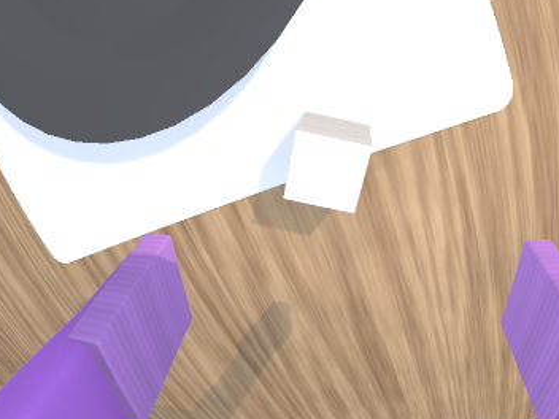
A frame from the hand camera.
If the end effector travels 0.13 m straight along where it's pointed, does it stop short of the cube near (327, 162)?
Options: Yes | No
No
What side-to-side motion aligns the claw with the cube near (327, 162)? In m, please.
0.009 m to the left.
